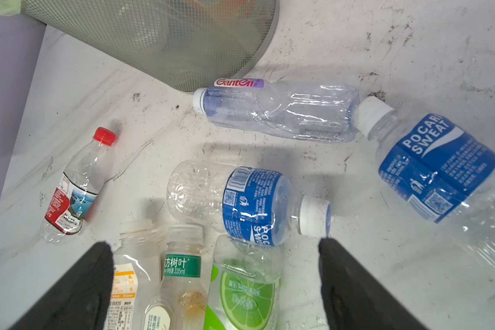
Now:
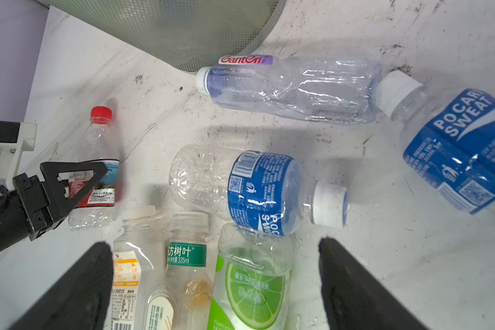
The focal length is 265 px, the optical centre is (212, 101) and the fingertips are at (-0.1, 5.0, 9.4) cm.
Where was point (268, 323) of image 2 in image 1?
[259, 328]
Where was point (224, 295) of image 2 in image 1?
[218, 302]
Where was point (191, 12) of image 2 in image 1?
[190, 40]
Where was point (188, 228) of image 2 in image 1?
[184, 241]
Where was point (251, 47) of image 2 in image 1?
[243, 70]
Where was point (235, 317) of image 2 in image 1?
[229, 323]
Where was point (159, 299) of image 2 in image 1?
[156, 308]
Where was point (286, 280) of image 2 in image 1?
[276, 288]
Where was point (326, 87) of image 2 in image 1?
[311, 109]
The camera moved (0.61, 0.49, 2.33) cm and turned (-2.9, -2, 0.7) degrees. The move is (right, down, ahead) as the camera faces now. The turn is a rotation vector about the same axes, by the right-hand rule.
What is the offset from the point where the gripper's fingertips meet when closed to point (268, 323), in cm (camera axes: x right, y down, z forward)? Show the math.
Match in image 1: (259, 328)
Lens distortion: small, but non-square pixels can throw off triangulation
Estimated depth ≈ 19.6 cm
Right of the camera ≈ 4.2 cm
Down from the camera ≈ 15.4 cm
Offset = (right, down, depth) - fingertips = (4.2, 15.4, 19.6) - (-0.1, 5.0, 9.4) = (4.3, 10.4, 10.2) cm
Between the fingers? no
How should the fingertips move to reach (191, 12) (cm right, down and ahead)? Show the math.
Match in image 1: (190, 40)
Lens distortion: small, but non-square pixels can throw off triangulation
Estimated depth ≈ 24.2 cm
Right of the camera ≈ -1.9 cm
Down from the camera ≈ -7.6 cm
Offset = (right, down, depth) - fingertips = (-1.9, -7.6, 24.2) - (-0.1, 5.0, 9.4) = (-1.8, -12.6, 14.8) cm
Between the fingers? no
